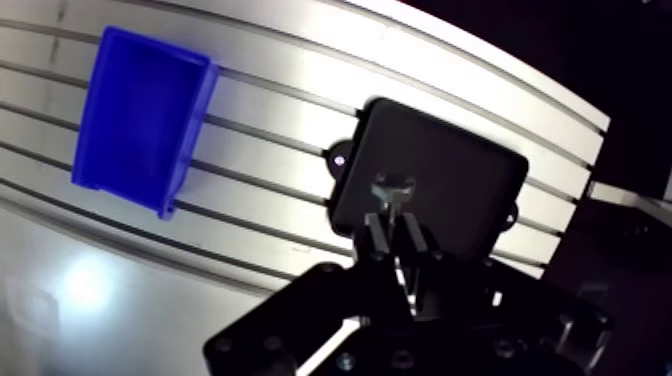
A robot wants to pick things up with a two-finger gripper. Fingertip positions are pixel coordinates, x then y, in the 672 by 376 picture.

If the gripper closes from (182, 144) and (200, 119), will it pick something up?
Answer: No

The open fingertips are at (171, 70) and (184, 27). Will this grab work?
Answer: Yes

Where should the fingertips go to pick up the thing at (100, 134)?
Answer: [[81, 97], [122, 120]]

